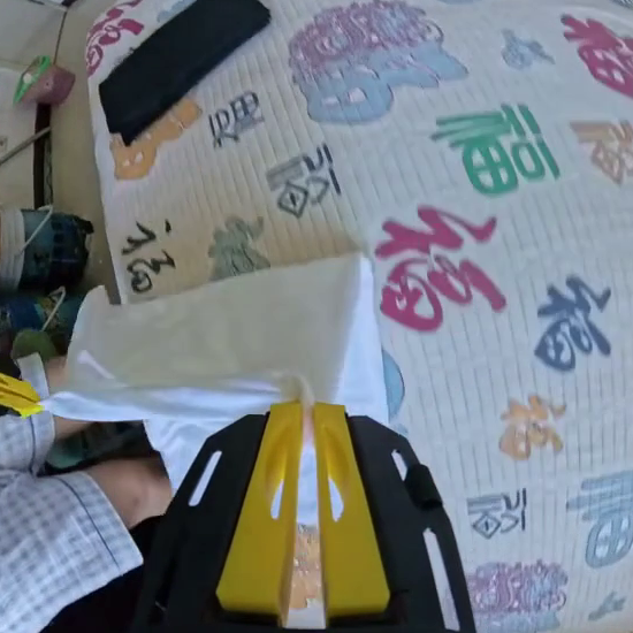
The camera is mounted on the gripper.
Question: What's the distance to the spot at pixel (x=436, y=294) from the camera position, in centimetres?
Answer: 29.6 centimetres.

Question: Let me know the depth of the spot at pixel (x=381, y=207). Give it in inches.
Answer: 12.3 inches.

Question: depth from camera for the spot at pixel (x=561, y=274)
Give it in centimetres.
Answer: 25.4 centimetres.

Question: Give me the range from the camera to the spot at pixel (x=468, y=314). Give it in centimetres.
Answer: 28.5 centimetres.

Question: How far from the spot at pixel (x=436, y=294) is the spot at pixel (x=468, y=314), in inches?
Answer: 1.4 inches.

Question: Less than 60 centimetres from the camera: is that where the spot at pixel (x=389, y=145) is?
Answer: Yep.

